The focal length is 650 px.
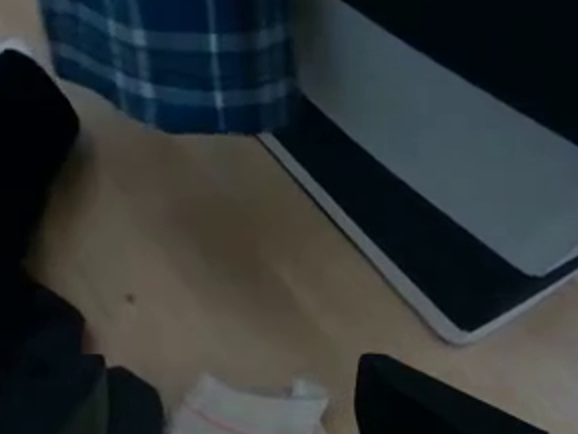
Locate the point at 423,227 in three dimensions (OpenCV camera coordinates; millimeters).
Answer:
(53, 5, 278)

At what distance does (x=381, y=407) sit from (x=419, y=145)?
16.3 centimetres

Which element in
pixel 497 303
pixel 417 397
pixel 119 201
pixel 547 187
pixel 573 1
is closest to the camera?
pixel 417 397

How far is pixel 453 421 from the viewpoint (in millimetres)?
82

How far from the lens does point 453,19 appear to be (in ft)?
0.66

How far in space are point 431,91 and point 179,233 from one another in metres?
0.17

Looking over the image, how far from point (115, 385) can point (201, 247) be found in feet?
0.32

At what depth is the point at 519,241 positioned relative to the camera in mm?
238

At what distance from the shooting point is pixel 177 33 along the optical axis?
0.716ft

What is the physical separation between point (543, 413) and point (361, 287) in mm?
100

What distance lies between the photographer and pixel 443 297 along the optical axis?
0.30m

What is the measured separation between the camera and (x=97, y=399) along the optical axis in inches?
3.41

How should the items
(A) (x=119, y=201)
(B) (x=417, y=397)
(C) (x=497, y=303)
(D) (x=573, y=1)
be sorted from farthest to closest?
(A) (x=119, y=201)
(C) (x=497, y=303)
(D) (x=573, y=1)
(B) (x=417, y=397)

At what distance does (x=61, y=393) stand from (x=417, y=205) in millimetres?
208

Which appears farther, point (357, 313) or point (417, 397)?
point (357, 313)

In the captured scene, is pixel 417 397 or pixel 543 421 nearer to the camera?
pixel 417 397

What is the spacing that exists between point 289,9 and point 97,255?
6.15 inches

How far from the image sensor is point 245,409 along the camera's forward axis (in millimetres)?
282

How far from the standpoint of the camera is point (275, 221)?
35.8 centimetres

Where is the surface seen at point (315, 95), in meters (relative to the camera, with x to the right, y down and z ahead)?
(0.009, -0.050, 0.282)

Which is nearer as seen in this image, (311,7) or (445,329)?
(311,7)

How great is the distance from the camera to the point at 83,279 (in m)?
0.32

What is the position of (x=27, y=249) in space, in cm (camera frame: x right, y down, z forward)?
(-13.5, 1.6, 31.8)
